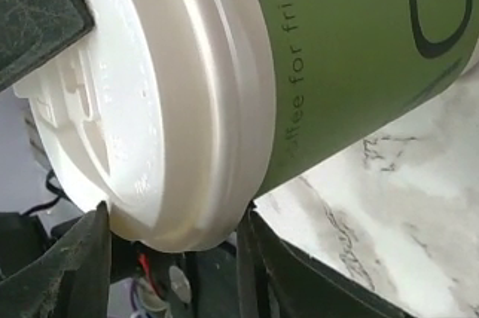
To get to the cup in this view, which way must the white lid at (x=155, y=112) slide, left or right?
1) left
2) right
2
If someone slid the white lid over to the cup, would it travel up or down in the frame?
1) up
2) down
1
